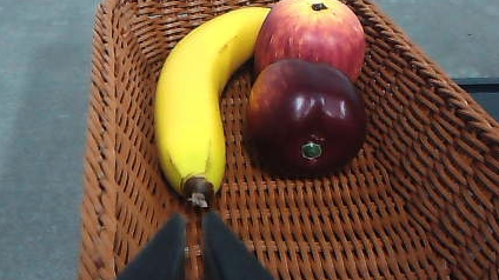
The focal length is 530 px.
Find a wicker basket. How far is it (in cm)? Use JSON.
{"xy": [425, 247], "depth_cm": 25.9}
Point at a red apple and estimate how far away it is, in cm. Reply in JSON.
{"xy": [312, 28], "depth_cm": 32.0}
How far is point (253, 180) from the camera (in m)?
0.300
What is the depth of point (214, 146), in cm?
26.6
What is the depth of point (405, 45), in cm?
32.6
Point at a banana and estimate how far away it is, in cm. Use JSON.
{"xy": [198, 70], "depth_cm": 32.0}
